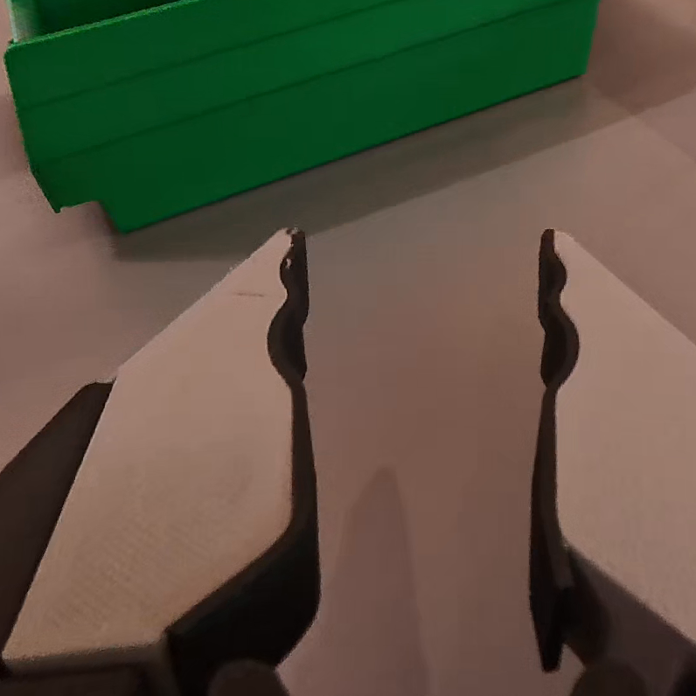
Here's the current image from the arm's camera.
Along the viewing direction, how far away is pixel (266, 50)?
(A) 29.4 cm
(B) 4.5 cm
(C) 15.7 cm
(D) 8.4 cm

A

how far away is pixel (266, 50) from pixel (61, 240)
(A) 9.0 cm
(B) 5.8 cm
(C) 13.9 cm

C

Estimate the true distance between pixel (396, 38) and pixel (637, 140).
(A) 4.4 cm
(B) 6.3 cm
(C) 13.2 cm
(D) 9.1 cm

C

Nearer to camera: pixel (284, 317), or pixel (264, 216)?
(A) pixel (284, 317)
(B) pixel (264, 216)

A

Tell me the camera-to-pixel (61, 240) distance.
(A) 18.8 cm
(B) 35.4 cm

B

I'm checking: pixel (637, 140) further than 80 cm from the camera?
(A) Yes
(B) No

B

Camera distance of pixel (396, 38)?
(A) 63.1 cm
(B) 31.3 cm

B

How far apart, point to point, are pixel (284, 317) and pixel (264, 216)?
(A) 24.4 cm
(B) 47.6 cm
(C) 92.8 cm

A

